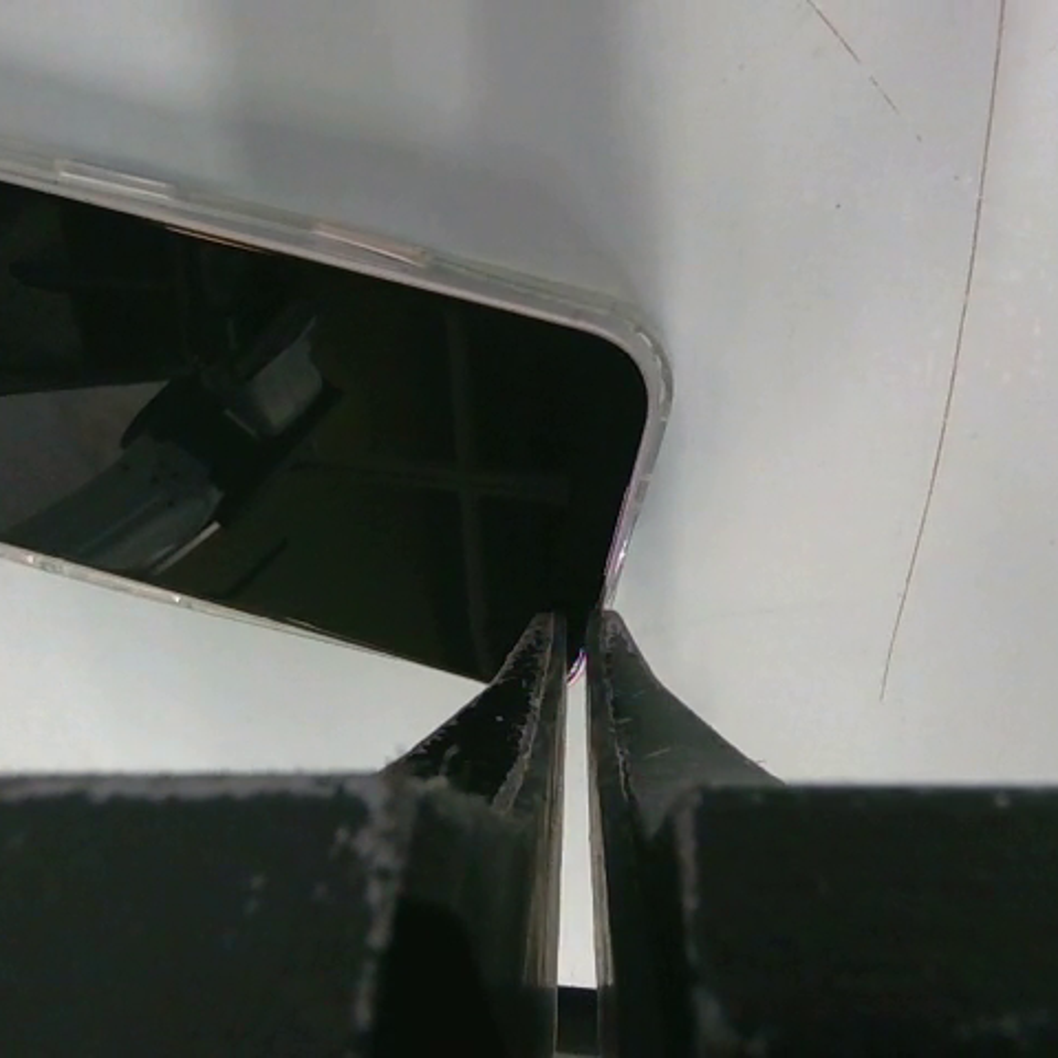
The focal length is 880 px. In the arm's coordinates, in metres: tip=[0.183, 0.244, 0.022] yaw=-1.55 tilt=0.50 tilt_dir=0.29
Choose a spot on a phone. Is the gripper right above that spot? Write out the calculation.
Phone: at (190, 397)
Going straight down, the gripper lands at: (573, 589)
Error right in the picture ≈ -0.065 m
Error up in the picture ≈ 0.034 m
Picture right, in the arm's axes = (cos(yaw), sin(yaw)) = (cos(-1.55), sin(-1.55)) = (0.021, -1.000)
Picture up, in the arm's axes = (-sin(yaw), cos(yaw)) = (1.000, 0.021)
Move = error right × picture right + error up × picture up = -0.065 × (0.021, -1.000) + 0.034 × (1.000, 0.021) = (0.033, 0.066) m
New position = tip + move = (0.183, 0.244) + (0.033, 0.066) = (0.216, 0.310) m
Distance to move = √(0.033² + 0.066²) = 0.074 m
Lined up (within 0.02 m)? 0.074 ≥ 0.02, so no
